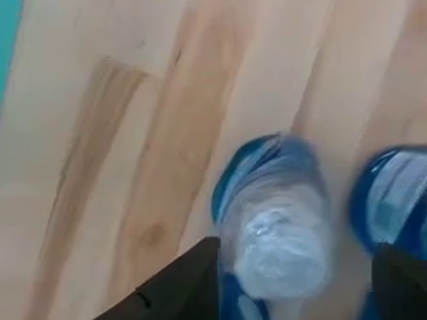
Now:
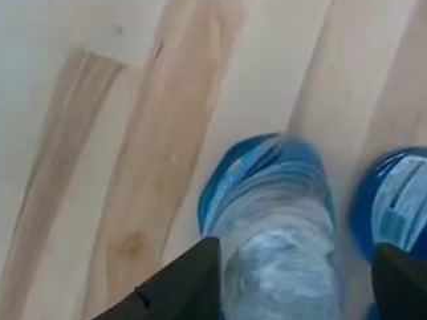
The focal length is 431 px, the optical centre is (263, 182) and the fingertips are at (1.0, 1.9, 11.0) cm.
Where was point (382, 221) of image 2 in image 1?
[376, 210]
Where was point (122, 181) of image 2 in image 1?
[144, 177]
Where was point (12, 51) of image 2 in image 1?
[46, 62]
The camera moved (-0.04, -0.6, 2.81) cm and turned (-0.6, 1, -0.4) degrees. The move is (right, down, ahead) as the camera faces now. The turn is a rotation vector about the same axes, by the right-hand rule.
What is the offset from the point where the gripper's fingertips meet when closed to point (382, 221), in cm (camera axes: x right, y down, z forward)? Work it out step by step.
In image 1: (376, 210)
Lens distortion: small
Without the rotation = (376, 210) rotated by (0.6, -1, 0.4) degrees = (368, 206)
Parallax in y = 206 − 221 = -15 px
Pixels from centre = 206 − 182 = 24 px
Depth = (focal length × move down − pixels from centre × move ahead) ÷ parallax = (431 × (-0.6) − 24 × 2.81) ÷ (-15) = (-258.6 − 67.44) ÷ (-15) = -326.04 ÷ (-15) = 21.7 cm
Right of the camera = (x − centre x) × depth ÷ focal length = (382 − 263) × 21.7 ÷ 431 = 6.0 cm
Down from the camera = (y − centre y) × depth ÷ focal length = (221 − 182) × 21.7 ÷ 431 = 2.0 cm
From the fingertips = (right, down, depth) − fingertips = (6.0, 2.0, 21.7) − (1.0, 1.9, 11.0) = (5.0, 0.1, 10.7) cm
Between the fingers? no
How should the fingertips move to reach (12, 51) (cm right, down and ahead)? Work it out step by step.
In image 1: (46, 62)
Lens distortion: small
Without the rotation = (46, 62) rotated by (0.6, -1, 0.4) degrees = (37, 54)
Parallax in x = 37 − 12 = 25 px
Pixels from centre = 37 − 263 = -226 px
Depth = (focal length × move right − pixels from centre × move ahead) ÷ parallax = (431 × (-0.04) − (-226) × 2.81) ÷ 25 = (-17.24 − (-635.06)) ÷ 25 = 617.82 ÷ 25 = 24.7 cm
Right of the camera ≈ -14.6 cm
Down from the camera ≈ -7.6 cm
From the fingertips = (right, down, depth) − fingertips = (-14.6, -7.6, 24.7) − (1.0, 1.9, 11.0) = (-15.6, -9.5, 13.7) cm
Between the fingers? no
